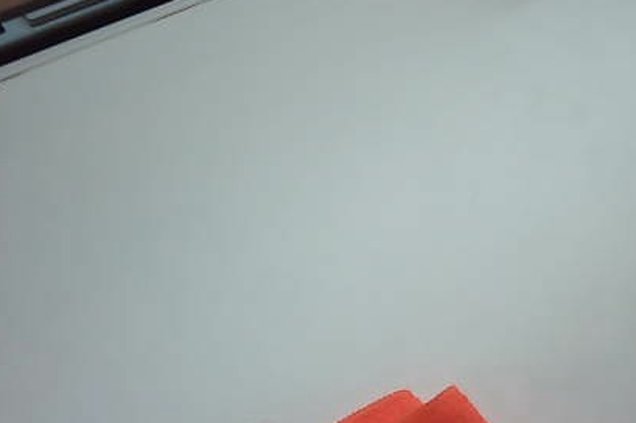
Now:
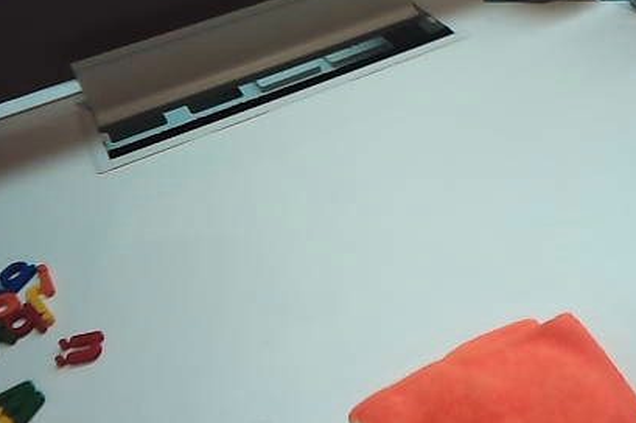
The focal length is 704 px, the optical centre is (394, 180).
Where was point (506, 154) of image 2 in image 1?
[358, 133]
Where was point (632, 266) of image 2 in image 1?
[524, 291]
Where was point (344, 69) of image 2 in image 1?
[141, 2]
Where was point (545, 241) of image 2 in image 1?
[414, 260]
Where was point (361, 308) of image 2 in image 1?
[165, 384]
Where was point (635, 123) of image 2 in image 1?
[513, 86]
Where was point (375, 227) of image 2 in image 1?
[184, 251]
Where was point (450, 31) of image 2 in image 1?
out of view
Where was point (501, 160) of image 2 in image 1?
[353, 142]
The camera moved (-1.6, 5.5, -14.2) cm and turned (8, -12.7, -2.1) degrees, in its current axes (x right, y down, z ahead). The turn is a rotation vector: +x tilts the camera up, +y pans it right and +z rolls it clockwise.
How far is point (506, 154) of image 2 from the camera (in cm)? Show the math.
Same point in image 1: (358, 133)
Lens distortion: small
Without the rotation = (358, 133) rotated by (-8, 12.7, 2.1) degrees = (515, 233)
Shift in y = 233 - 154 = 79 px
Pixels from centre = 233 - 180 = 53 px
Depth = (focal length × move down - pixels from centre × move ahead) / shift = (704 × 5.5 - 53 × (-14.2)) / 79 = (3872 - (-752.6)) / 79 = 4624.6 / 79 = 58.5 cm
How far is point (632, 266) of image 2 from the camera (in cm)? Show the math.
Same point in image 1: (524, 291)
Lens distortion: small
Without the rotation = (524, 291) rotated by (-8, 12.7, 2.1) degrees = (697, 415)
Shift in y = 415 - 266 = 149 px
Pixels from centre = 415 - 180 = 235 px
Depth = (focal length × move down - pixels from centre × move ahead) / shift = (704 × 5.5 - 235 × (-14.2)) / 149 = (3872 - (-3337)) / 149 = 7209 / 149 = 48.4 cm
